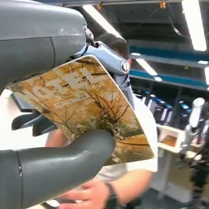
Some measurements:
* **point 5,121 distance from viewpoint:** 0.53 m
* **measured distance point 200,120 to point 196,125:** 0.05 m
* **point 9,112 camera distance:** 0.53 m
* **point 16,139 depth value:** 0.56 m
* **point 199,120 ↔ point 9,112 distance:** 1.71 m
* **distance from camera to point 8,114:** 0.53 m
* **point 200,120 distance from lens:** 1.77 m
